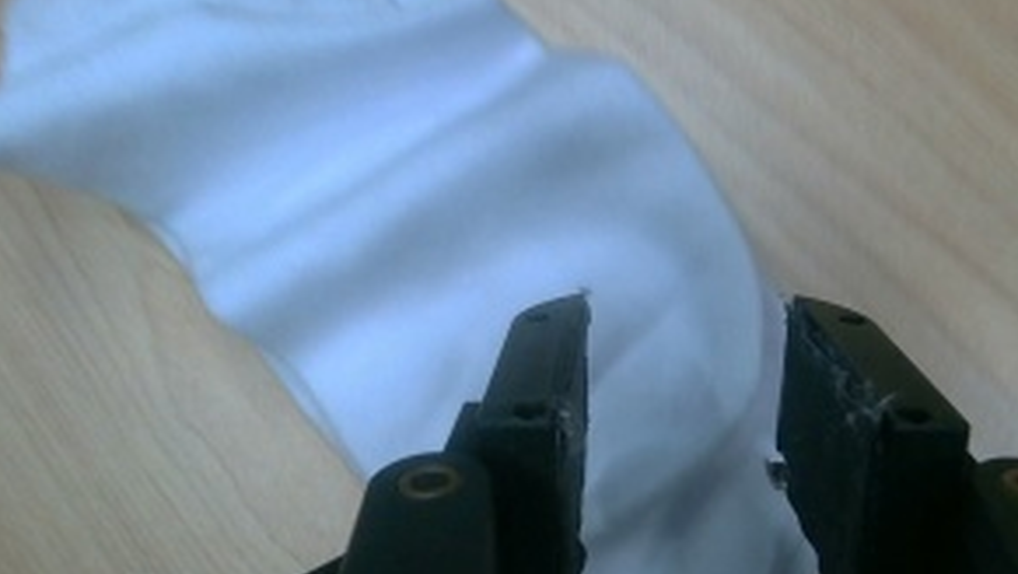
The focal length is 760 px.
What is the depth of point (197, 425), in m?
0.15
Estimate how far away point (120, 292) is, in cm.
15.2
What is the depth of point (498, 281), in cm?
14.7
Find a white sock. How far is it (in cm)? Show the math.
Location: (397, 173)
Edges: (310, 410), (609, 63)
Span in pixels = sqrt((609 - 310)**2 + (410 - 63)**2) = 458 px
True span ~ 9.3 cm
Depth = focal length * true span / span in pixels = 760 * 9.3 / 458 = 15.4 cm
